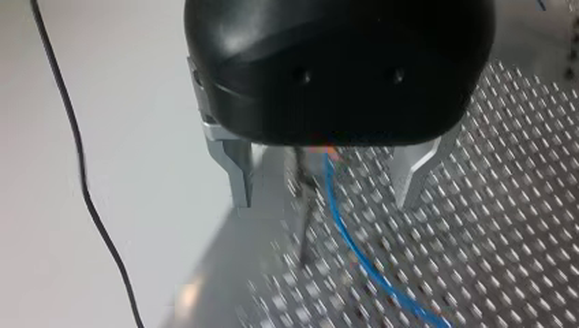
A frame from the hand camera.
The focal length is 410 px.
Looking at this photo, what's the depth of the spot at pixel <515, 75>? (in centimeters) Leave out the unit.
44.9
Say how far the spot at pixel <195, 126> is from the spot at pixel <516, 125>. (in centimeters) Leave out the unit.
31.8
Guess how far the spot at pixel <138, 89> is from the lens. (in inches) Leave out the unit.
16.4
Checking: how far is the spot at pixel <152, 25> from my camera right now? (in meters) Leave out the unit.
0.459
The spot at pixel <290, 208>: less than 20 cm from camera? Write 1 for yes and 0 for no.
0
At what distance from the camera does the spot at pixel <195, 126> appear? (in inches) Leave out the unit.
15.7
